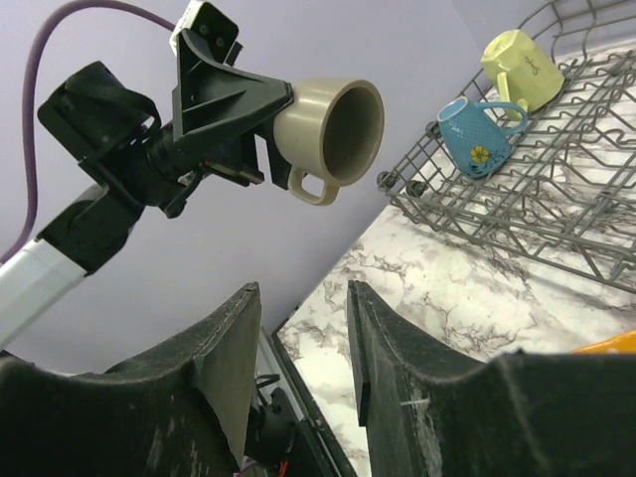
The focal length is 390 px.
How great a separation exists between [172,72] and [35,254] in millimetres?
409

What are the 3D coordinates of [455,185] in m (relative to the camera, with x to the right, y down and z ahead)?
(0.223, -0.093, 0.645)

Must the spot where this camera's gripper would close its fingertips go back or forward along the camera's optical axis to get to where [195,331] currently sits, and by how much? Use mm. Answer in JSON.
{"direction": "back", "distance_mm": 51}

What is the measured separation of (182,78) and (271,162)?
3.66 inches

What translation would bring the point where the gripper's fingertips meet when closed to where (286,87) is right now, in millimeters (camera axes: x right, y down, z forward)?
(-15, -112, 86)

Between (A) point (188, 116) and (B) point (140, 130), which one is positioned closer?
(A) point (188, 116)

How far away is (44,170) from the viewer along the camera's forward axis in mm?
601

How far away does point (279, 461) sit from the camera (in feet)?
1.660

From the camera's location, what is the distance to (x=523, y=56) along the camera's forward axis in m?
0.567

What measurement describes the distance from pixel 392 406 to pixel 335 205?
2.385 ft

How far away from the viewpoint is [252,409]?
48.4 cm

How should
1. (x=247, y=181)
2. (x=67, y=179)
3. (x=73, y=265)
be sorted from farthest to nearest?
(x=67, y=179) > (x=73, y=265) > (x=247, y=181)

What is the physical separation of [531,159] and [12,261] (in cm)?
62.8

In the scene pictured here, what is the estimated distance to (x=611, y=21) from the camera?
584 millimetres

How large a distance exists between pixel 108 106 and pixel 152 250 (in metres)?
0.420

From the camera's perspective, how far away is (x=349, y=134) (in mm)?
272

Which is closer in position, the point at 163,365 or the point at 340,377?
the point at 163,365

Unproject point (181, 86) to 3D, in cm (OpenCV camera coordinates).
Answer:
(-9.8, -10.8, 27.0)

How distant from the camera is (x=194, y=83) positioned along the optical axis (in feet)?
0.916

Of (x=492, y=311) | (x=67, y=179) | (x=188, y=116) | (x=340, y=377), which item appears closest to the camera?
(x=188, y=116)

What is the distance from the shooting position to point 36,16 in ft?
1.829

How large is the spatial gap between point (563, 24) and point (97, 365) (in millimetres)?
1009

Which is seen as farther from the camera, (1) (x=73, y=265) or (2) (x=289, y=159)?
(1) (x=73, y=265)

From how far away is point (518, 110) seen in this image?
1.817 ft

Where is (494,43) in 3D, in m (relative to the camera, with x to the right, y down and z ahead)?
(0.270, -0.308, 0.599)

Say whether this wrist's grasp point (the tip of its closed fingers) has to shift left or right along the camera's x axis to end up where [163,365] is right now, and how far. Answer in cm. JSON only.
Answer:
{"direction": "left", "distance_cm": 2.5}

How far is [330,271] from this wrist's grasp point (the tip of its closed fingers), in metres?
0.610
